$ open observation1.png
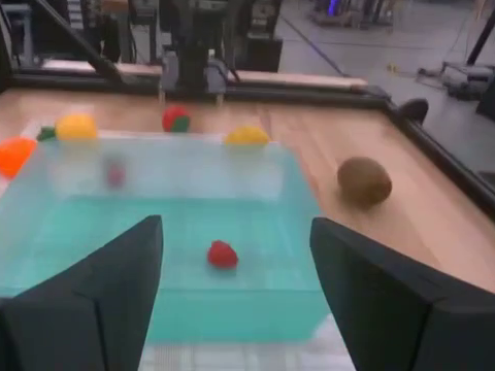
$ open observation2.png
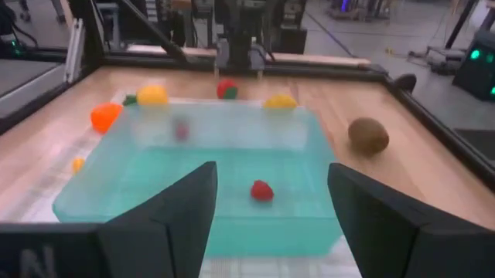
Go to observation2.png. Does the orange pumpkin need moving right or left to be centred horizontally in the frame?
right
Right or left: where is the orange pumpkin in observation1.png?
left
